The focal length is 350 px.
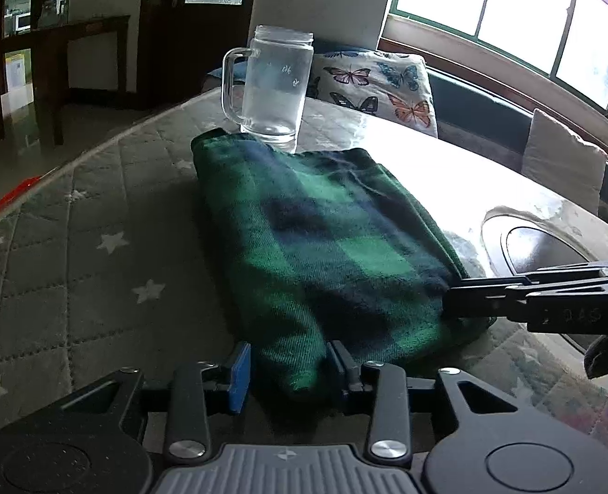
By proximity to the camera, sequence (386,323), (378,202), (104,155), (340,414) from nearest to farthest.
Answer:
(340,414)
(386,323)
(378,202)
(104,155)

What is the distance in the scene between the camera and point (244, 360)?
0.12 meters

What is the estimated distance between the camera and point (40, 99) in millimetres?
2265

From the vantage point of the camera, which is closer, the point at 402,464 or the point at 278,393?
the point at 402,464

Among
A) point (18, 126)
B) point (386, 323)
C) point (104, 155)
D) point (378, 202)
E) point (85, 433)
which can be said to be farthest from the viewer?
point (18, 126)

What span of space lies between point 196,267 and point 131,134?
264 millimetres

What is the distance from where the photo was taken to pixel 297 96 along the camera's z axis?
1.332 ft

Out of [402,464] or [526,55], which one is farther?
[526,55]

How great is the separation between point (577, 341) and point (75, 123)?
111.85 inches

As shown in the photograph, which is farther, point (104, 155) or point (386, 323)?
point (104, 155)

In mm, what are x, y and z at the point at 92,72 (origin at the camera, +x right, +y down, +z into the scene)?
(-1680, -1445, 2165)

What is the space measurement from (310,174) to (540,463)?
26.6 cm

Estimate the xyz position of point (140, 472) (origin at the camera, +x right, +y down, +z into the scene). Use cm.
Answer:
(-3.0, 4.1, 4.9)

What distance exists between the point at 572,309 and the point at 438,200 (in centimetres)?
28.5

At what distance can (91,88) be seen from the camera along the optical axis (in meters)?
2.25

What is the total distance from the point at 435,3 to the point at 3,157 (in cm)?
326.8

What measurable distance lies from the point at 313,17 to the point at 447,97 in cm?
90.1

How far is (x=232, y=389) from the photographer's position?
10.4 centimetres

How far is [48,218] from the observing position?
238mm

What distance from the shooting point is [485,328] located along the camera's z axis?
225mm

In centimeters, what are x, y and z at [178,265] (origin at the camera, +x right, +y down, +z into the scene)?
(-8.6, 1.2, 22.8)

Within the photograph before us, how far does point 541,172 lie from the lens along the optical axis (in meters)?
1.59

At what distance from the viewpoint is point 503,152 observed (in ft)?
5.62
